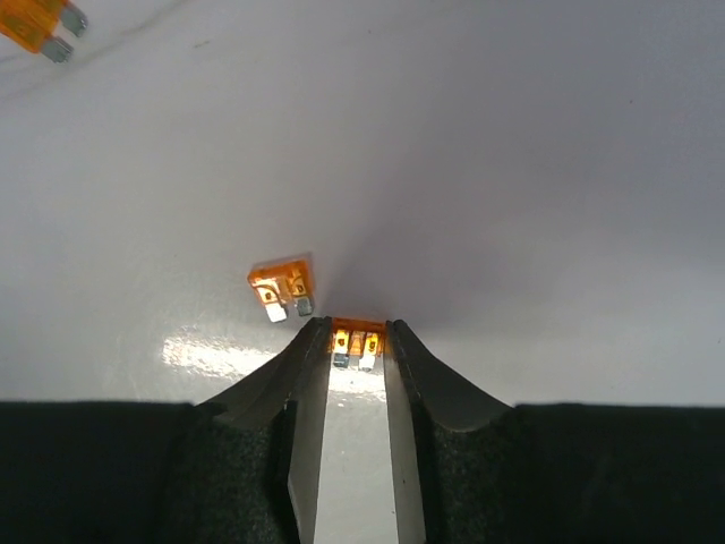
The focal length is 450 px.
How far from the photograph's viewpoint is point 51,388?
0.16 m

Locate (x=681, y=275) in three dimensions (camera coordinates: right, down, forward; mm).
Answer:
(105, 0, 147)

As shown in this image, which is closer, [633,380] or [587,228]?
[587,228]

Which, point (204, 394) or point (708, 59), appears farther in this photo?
point (204, 394)

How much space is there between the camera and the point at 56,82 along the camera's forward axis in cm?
12.3

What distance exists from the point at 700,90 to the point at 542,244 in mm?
61

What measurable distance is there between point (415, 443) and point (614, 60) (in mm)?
122

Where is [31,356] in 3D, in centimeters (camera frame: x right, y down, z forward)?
(-11.6, 2.8, 15.2)

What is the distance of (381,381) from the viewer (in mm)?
158

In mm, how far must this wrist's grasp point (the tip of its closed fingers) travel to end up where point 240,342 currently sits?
38

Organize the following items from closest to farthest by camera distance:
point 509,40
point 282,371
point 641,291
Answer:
point 282,371 < point 509,40 < point 641,291

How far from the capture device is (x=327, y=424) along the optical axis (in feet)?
0.54

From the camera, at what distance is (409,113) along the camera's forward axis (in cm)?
12.8

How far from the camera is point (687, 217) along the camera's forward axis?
140 millimetres

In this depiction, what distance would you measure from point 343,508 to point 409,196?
0.13 m

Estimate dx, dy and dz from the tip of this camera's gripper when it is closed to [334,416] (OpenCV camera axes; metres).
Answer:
(-0.006, 0.034, 0.014)

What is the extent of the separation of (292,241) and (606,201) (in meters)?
0.10

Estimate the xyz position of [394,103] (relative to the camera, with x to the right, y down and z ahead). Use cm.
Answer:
(0.8, -4.9, 12.7)

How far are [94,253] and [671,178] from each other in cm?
18.2

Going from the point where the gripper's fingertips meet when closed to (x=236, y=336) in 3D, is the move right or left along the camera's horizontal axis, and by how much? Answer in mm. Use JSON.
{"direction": "left", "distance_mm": 38}

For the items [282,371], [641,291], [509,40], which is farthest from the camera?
[641,291]

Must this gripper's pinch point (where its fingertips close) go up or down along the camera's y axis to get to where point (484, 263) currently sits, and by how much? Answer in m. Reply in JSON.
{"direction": "up", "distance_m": 0.022}

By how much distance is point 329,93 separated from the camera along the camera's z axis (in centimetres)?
12.5

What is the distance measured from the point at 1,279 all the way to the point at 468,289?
0.497ft

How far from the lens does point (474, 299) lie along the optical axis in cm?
14.8

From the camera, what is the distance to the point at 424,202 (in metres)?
0.14

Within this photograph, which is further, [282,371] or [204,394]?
[204,394]
